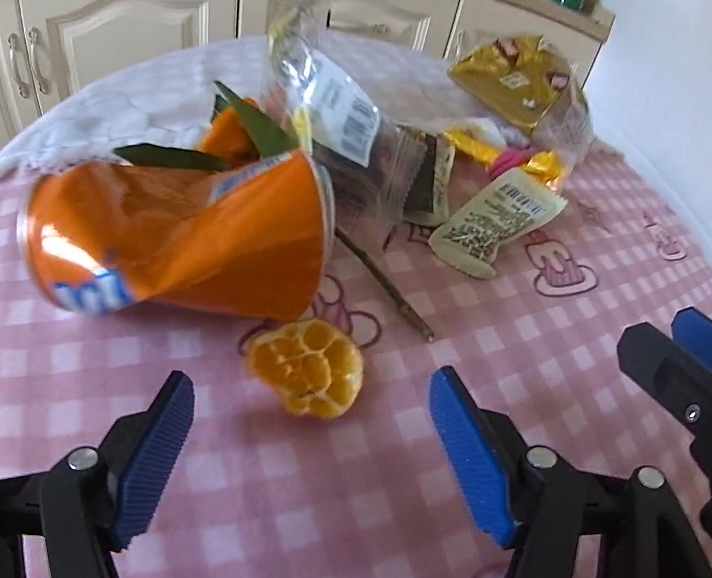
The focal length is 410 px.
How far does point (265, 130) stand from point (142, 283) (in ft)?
0.314

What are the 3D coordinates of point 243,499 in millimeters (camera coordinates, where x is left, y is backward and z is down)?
(33, -112, 66)

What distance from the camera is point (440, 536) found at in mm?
117

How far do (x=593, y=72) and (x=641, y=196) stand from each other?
2.403ft

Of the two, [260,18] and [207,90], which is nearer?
[207,90]

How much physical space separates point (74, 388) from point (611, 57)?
109.8 cm

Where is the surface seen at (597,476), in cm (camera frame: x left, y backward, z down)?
(-5.8, -7.7, 4.4)

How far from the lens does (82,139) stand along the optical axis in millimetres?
197

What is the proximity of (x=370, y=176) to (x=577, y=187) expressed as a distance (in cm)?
20.4

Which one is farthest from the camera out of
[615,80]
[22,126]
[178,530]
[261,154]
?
[615,80]

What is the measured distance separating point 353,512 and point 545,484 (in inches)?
2.70

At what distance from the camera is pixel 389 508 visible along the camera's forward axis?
12.0cm

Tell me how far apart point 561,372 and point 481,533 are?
0.273 ft

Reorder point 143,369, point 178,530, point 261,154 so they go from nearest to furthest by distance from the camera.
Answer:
point 178,530 → point 143,369 → point 261,154

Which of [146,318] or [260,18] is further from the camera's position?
[260,18]

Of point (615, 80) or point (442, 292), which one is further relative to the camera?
point (615, 80)

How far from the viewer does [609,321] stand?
19.5cm

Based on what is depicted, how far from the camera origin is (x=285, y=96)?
0.159 metres

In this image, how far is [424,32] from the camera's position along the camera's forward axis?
0.668m

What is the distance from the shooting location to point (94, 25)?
0.488m

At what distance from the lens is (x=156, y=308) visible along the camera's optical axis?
146 millimetres

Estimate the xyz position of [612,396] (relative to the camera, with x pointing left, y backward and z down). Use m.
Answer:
(-0.124, -0.165, 0.052)

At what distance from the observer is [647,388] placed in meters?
0.108
